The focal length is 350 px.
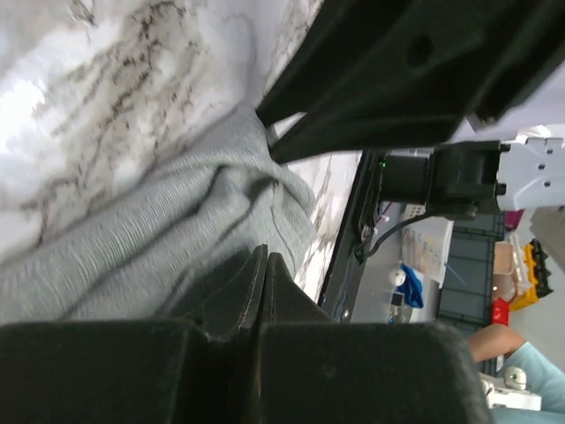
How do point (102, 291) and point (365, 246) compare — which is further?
point (365, 246)

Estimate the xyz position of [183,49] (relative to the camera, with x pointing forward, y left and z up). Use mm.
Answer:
(126, 37, 61)

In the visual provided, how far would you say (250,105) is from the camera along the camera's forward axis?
0.169 metres

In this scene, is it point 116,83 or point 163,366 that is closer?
point 163,366

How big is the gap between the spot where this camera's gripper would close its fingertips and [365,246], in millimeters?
303

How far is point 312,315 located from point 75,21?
97 millimetres

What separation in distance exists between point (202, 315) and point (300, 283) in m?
0.195

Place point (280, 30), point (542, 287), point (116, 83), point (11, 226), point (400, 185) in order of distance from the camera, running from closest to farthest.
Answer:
point (11, 226) → point (116, 83) → point (280, 30) → point (400, 185) → point (542, 287)

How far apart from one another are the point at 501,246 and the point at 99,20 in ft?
8.758

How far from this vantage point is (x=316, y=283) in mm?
306

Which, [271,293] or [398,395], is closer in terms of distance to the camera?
[398,395]

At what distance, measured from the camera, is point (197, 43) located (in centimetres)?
13.2

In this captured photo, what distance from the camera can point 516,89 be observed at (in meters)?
0.125

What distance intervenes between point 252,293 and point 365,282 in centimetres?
43.7

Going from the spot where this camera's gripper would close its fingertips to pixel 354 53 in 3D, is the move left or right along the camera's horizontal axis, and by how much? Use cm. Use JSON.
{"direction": "right", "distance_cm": 3.5}

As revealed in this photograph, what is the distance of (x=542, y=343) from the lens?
2149mm

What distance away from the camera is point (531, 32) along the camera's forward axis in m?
0.094

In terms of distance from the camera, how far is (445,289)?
7.393 ft

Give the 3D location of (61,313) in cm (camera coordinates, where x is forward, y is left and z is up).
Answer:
(8.7, 5.7, -2.5)

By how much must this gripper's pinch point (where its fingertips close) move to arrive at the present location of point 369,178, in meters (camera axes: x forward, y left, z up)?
(0.262, -0.107, 0.063)

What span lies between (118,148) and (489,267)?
2.567 meters

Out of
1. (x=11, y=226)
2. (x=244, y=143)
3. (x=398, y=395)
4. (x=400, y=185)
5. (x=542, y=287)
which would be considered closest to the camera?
(x=398, y=395)

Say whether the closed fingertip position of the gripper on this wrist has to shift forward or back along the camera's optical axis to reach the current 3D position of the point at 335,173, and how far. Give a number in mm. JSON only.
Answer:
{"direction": "forward", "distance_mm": 166}

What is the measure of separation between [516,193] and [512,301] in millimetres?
2230

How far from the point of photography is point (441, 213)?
401 millimetres

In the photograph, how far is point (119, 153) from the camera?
10.8cm

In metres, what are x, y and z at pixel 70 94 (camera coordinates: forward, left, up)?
(0.091, 0.057, 0.032)
